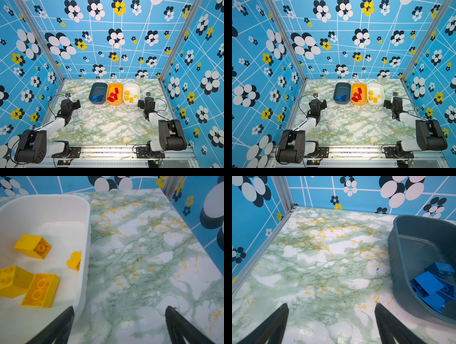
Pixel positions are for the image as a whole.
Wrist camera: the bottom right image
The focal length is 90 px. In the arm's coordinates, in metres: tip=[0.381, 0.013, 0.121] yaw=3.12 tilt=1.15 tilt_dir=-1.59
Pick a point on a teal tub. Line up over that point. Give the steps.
Teal tub: pixel (417, 234)
Going straight down, the gripper lands at: (330, 321)
Error right in the picture: about 0.270 m
Error up in the picture: about 0.203 m
Picture right, in the arm's axes = (cos(yaw), sin(yaw)) = (cos(3.12), sin(3.12)) = (-1.000, 0.022)
Picture up, in the arm's axes = (-sin(yaw), cos(yaw)) = (-0.022, -1.000)
Move = error right * picture right + error up * picture up = 0.270 * (-1.000, 0.022) + 0.203 * (-0.022, -1.000) = (-0.274, -0.197) m
Goal = tip + move = (0.381, 0.013) + (-0.274, -0.197) = (0.107, -0.184) m
Distance to move = sqrt((-0.274)^2 + (-0.197)^2) = 0.337 m
Lined up to begin with (within 0.02 m)? 0.337 >= 0.02, so no
